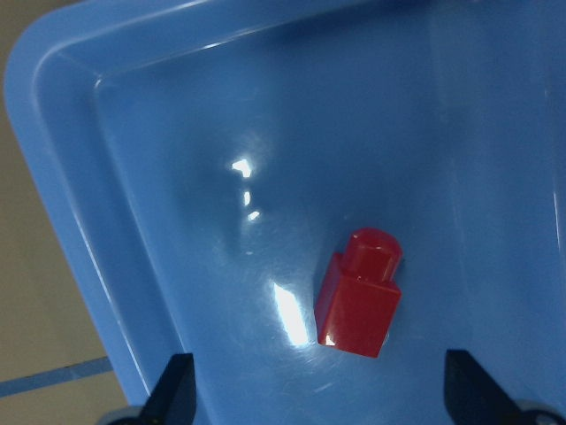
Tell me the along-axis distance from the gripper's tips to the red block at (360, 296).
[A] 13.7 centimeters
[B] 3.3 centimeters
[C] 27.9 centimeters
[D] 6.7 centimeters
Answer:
B
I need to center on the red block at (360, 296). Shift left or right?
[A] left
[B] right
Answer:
B
